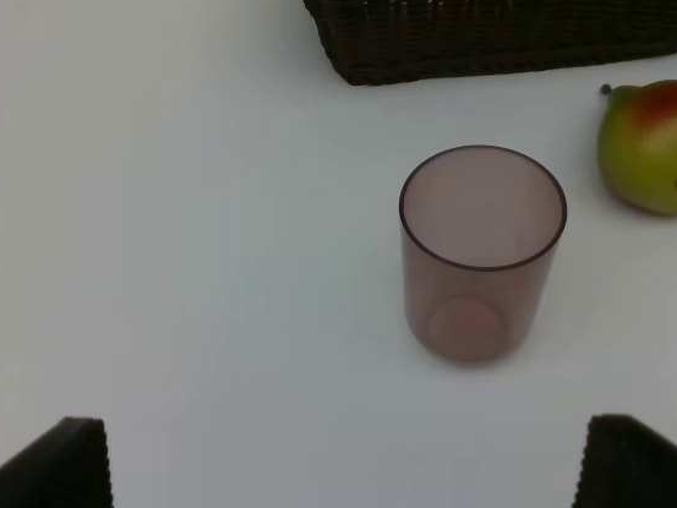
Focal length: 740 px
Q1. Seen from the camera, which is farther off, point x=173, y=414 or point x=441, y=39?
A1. Point x=441, y=39.

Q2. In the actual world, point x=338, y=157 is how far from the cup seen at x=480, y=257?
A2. 0.134 m.

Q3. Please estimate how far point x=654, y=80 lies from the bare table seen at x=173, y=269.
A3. 0.335 m.

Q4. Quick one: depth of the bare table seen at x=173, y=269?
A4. 0.428 m.

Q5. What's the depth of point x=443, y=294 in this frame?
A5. 0.328 m.

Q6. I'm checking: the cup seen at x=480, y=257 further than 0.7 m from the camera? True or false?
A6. False.

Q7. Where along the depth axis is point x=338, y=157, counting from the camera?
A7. 0.475 m.

